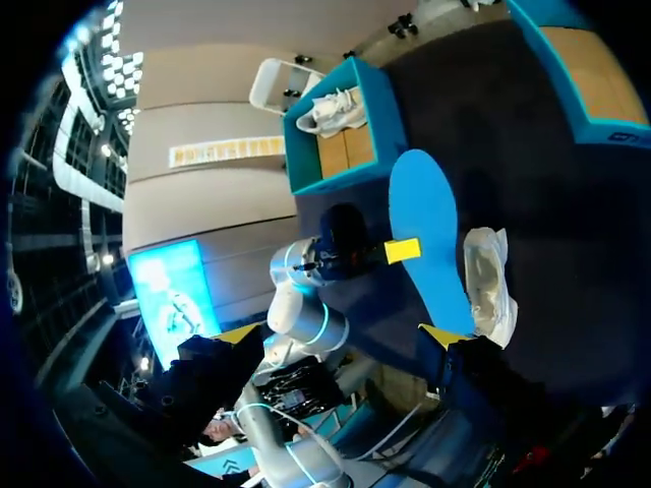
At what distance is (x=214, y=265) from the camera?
1614mm

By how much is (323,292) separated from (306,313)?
0.52 m

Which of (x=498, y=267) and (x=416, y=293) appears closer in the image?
(x=498, y=267)

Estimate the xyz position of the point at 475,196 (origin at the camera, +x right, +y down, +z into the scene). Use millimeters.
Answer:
(290, -114, 383)

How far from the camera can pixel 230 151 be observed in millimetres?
1770

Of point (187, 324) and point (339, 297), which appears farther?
point (187, 324)

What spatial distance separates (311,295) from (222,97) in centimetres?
238.0

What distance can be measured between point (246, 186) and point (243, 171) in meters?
0.19

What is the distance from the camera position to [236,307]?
1.85 meters

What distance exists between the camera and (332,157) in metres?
0.69

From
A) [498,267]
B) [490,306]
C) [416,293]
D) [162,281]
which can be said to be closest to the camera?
[498,267]

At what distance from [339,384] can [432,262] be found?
1.19m

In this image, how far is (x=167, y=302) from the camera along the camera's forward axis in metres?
1.22

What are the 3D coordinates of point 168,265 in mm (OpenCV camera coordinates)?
(-1311, 121, 1249)

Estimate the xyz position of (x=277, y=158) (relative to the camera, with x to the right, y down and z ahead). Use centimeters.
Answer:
(-69.9, -102.4, 216.0)

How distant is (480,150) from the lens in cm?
34.4

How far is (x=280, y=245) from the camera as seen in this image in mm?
2063

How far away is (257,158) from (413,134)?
2021mm

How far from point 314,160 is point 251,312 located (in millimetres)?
1772

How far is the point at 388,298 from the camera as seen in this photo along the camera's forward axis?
640 mm

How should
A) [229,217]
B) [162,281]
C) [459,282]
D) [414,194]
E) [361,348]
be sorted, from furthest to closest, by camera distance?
[229,217], [162,281], [361,348], [414,194], [459,282]

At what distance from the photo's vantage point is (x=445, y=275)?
22.2cm

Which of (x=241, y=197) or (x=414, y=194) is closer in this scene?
(x=414, y=194)
